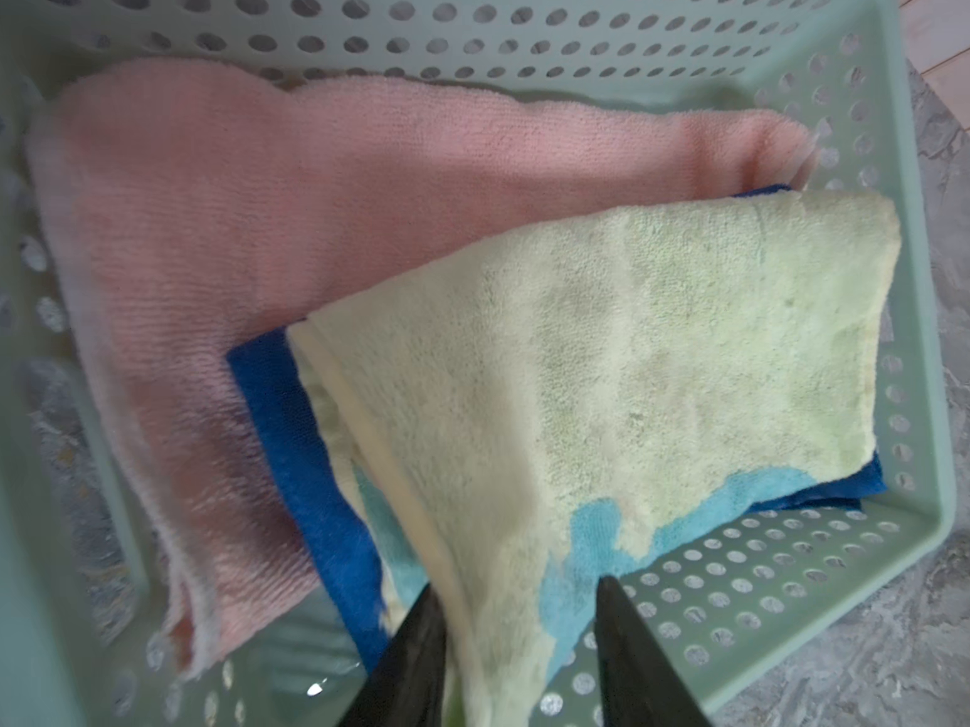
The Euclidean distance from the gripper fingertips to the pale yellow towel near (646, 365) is 10.5 centimeters.
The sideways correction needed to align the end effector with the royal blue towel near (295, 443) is 7.0 centimeters left.
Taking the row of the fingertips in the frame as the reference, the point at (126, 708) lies below it.
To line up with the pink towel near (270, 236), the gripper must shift left.
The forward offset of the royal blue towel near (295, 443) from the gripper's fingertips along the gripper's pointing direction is 4.9 centimeters.
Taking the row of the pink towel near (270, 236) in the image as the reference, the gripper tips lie below it.
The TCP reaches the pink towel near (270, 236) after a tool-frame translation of 8.4 centimeters left, 5.8 centimeters up and 8.8 centimeters forward.
